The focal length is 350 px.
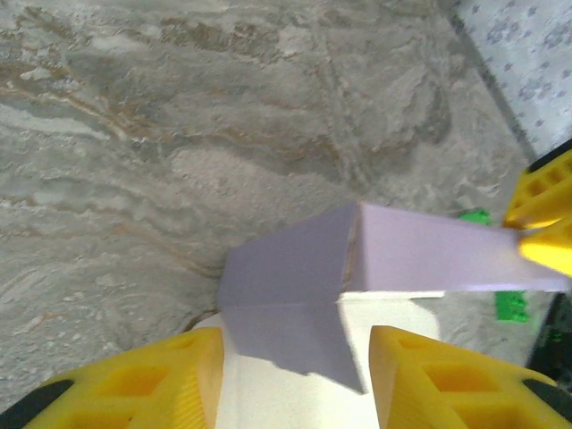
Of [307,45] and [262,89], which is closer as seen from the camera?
[262,89]

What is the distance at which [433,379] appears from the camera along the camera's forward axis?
0.227ft

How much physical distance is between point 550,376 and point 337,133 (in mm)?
407

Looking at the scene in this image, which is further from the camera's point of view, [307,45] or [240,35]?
[307,45]

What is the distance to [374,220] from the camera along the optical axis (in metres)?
0.154

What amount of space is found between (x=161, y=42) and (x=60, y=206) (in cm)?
15.5

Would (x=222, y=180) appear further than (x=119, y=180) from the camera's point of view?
Yes

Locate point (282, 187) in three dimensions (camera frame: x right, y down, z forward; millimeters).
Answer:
(-7, -24, 308)

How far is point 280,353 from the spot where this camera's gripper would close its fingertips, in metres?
0.107

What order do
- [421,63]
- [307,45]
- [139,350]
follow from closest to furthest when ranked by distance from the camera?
[139,350], [307,45], [421,63]

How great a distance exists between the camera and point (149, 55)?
0.274 m

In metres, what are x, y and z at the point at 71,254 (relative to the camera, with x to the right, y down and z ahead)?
(-0.134, 0.024, 0.213)

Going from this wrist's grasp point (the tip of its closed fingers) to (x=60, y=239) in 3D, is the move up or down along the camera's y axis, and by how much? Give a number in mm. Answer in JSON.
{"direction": "up", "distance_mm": 20}

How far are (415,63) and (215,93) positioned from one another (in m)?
0.314

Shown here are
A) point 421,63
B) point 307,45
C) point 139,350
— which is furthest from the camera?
point 421,63

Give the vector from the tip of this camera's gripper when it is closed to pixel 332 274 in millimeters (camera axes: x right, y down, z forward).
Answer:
(16, -10, 52)

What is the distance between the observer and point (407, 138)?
0.423 m

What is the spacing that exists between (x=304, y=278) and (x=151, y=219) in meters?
0.134

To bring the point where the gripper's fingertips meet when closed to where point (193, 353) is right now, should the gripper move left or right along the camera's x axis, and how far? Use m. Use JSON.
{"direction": "left", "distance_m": 0.022}

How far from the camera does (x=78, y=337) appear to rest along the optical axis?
0.669ft

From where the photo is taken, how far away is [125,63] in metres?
0.262

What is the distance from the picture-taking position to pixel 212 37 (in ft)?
1.015

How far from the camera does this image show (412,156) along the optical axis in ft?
1.374

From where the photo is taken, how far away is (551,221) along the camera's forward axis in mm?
221

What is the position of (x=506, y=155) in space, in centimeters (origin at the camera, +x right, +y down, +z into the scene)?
(34.2, -9.5, 55.0)

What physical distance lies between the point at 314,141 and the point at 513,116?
0.511m

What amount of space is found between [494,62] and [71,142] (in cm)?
68.9
